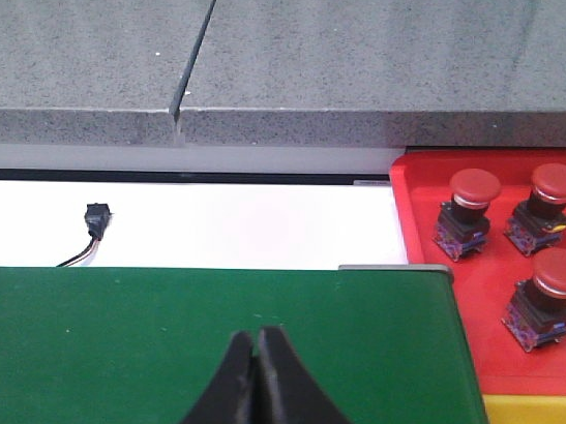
### What lateral correction lines the TCP up with the connector at [97, 214]? Roughly is fine. Say it as you would aloud.
fifteen centimetres to the left

### Estimate how much forward motion is left before the fingertips draw level with the red tray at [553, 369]. Roughly is fine. Say it as you would aloud.
twenty-two centimetres

### Estimate how much forward motion is left before the fingertips draw level with the red button at [475, 185]. Roughly is fine. Say it as you would aloud.
twenty-nine centimetres

### Are my finger tips less than 60 centimetres off from the red cap at [560, 269]? Yes or no?
yes

### If I'm looking through this camera, how far away is the connector at [97, 214]? Roughly is fine. Say it as you would aloud.
forty-nine centimetres

### Which side of the fingers is the red tray on, and how far over? Roughly is fine. Say it as you would aloud.
twenty-one centimetres to the right

